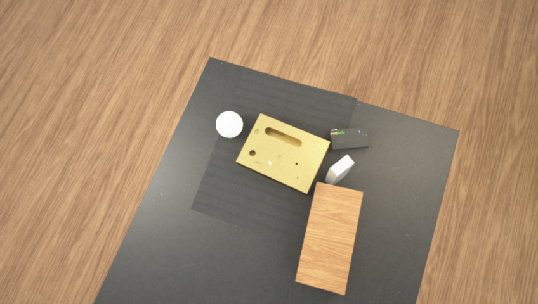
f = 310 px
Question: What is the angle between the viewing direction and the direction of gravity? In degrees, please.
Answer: 16

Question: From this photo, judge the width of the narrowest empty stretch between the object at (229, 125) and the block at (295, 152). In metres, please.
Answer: 0.029

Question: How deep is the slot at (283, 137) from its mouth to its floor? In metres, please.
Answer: 0.029

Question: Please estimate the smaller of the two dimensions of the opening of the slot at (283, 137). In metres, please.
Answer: 0.020

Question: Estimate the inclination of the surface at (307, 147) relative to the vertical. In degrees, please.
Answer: 90

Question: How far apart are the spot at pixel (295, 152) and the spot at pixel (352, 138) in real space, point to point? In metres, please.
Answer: 0.148

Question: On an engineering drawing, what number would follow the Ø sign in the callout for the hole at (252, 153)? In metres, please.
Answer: 0.016

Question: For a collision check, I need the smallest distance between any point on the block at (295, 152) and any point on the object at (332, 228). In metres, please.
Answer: 0.010

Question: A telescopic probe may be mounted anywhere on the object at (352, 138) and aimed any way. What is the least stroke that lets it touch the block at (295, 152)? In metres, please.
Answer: 0.007

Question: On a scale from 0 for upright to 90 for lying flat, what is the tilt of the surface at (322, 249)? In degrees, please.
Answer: 90

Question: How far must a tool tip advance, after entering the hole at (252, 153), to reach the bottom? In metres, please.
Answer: 0.023

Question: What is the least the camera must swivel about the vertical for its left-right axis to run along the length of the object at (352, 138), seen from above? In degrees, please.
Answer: 4

